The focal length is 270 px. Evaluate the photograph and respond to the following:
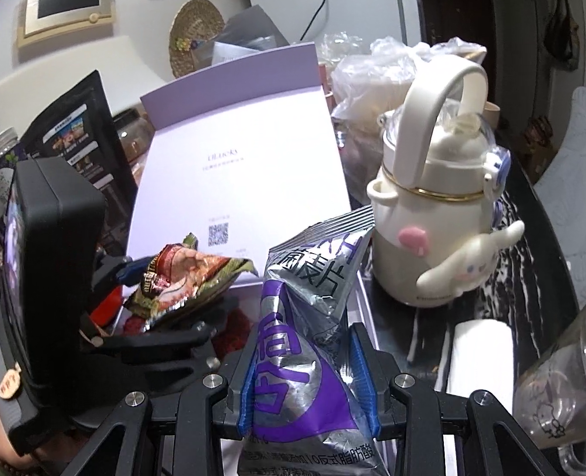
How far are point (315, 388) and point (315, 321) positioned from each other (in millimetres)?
31

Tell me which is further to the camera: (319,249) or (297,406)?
(319,249)

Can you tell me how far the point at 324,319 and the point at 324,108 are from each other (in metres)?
0.237

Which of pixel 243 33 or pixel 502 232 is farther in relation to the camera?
pixel 243 33

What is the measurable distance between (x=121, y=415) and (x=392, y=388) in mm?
83

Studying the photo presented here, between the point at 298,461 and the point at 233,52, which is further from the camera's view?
the point at 233,52

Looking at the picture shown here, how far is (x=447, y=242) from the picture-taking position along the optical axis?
0.148 m

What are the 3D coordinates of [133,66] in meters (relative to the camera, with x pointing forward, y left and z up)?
(0.409, 0.341, 0.369)

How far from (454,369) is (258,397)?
0.158 meters

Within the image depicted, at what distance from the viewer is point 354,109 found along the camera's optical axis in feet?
0.782

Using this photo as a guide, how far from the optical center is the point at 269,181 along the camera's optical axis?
235 millimetres

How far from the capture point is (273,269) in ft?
0.346

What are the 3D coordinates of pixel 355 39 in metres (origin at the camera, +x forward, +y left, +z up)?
(0.439, -0.121, 0.418)

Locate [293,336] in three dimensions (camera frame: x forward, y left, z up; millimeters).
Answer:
(84, 0, -32)

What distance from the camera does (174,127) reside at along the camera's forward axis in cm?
30.2

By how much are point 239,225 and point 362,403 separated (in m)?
0.176

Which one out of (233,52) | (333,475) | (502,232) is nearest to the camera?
(333,475)

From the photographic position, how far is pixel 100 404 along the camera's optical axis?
2.89 inches

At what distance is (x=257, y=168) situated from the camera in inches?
9.59

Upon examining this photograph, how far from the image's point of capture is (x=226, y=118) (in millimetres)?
284

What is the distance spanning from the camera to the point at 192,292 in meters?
0.148

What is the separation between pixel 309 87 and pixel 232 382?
307 mm

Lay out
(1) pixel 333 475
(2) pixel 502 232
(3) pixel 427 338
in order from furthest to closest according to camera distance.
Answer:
(3) pixel 427 338
(2) pixel 502 232
(1) pixel 333 475
